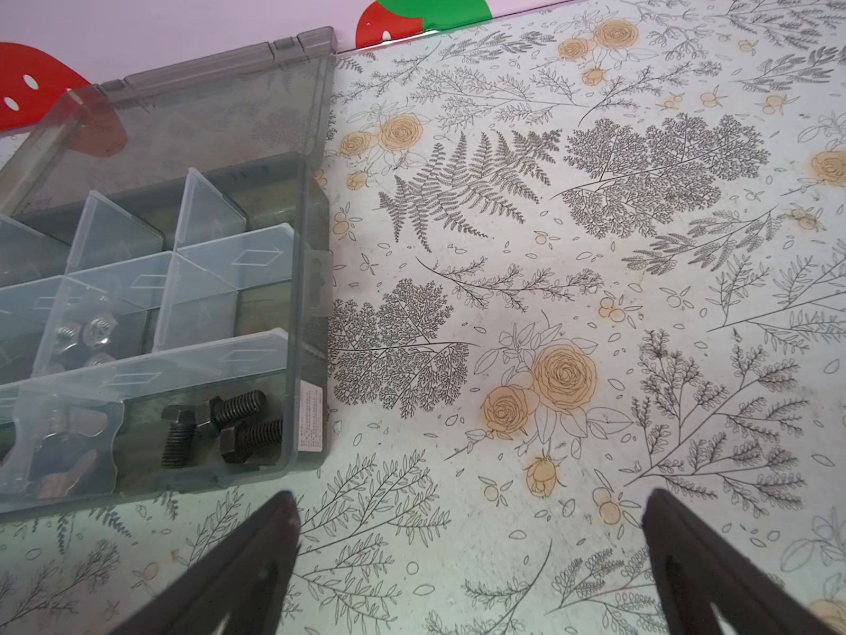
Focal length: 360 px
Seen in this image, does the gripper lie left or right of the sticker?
Right.
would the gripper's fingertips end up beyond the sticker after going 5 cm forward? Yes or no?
No.
